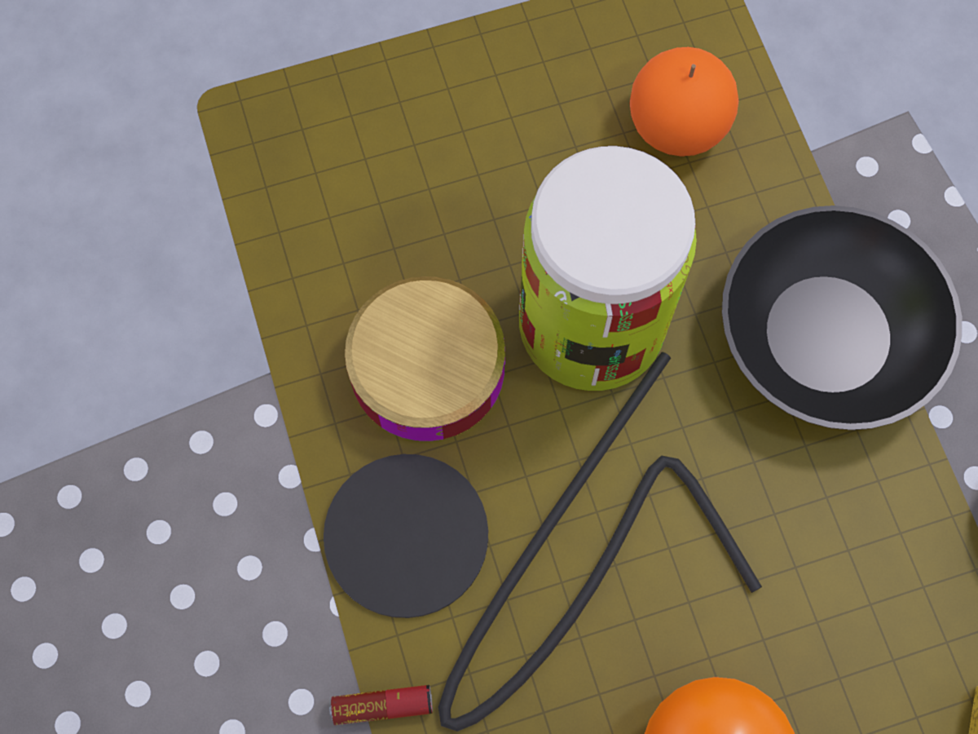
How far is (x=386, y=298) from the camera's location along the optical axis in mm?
708

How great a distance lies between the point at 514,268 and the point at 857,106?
3.038 feet

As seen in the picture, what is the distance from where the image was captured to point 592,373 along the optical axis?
0.69 metres

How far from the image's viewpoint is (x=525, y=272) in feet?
2.12

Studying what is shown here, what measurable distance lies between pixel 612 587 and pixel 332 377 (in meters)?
0.19

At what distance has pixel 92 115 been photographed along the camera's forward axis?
5.047 ft

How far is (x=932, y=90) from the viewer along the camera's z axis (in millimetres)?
1548

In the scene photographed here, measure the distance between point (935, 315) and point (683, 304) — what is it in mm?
136

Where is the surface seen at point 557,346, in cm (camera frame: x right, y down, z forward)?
(3.5, -1.1, 67.4)

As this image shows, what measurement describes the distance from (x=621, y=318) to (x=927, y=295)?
20.7 cm

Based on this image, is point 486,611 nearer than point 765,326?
Yes

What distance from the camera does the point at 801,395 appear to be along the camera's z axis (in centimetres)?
71.7

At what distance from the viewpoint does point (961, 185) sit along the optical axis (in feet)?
4.95

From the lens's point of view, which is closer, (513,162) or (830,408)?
(830,408)

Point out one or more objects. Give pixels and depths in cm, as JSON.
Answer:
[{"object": "jar", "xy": [604, 266], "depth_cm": 60.0}, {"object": "coaster", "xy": [406, 536], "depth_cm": 69.8}]

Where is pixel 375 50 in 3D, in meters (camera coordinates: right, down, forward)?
(-0.068, -0.191, 0.797)

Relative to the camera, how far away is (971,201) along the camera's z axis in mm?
1502

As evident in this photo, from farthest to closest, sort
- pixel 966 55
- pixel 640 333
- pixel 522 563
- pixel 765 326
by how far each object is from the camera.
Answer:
pixel 966 55, pixel 765 326, pixel 522 563, pixel 640 333
